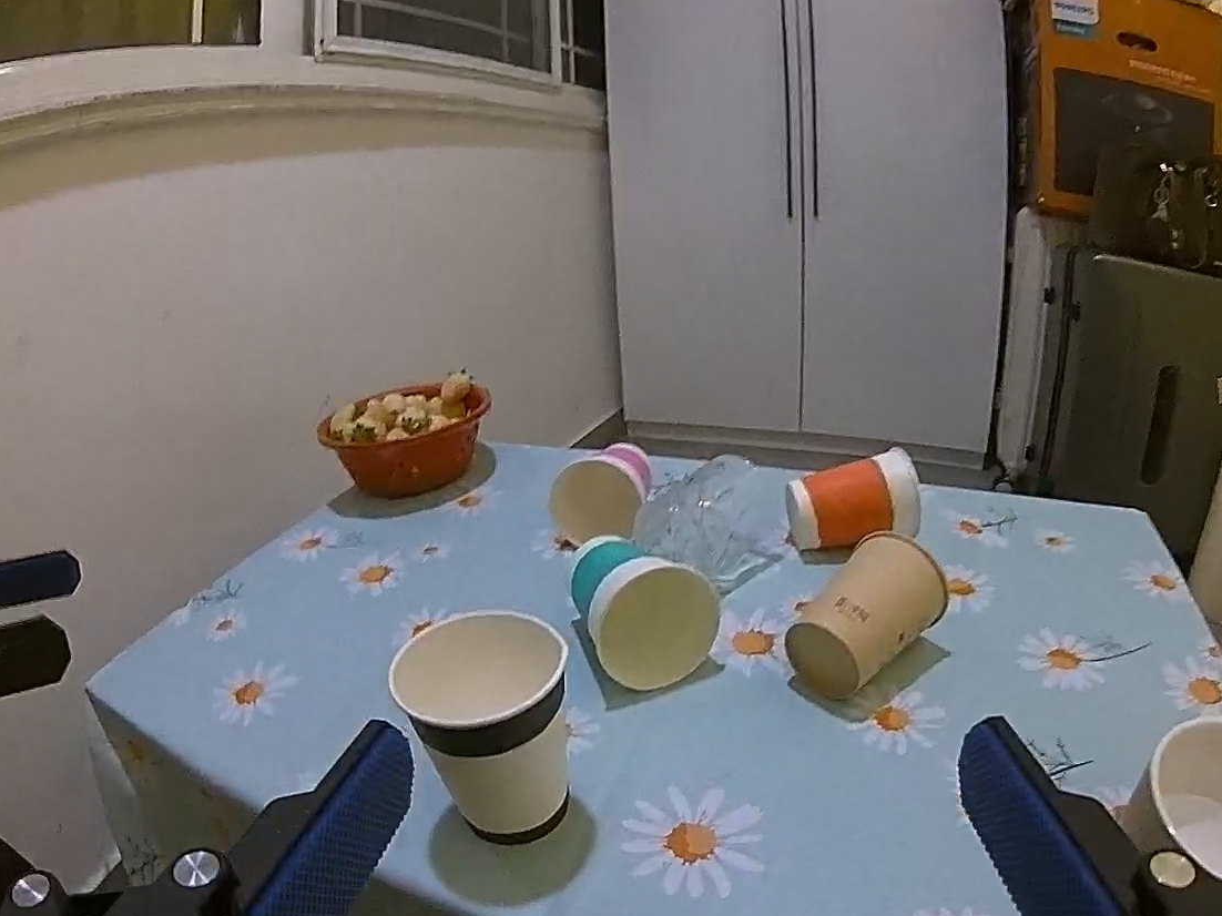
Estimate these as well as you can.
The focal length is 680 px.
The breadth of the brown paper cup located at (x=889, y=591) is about 5.7 cm.
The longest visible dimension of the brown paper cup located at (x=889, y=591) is 10.5 cm.
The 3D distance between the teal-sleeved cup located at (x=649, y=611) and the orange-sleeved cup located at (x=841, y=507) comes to 19.1 cm.
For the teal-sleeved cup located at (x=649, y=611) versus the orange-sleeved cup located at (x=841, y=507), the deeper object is the orange-sleeved cup.
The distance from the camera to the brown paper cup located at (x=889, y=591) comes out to 36.7 cm.
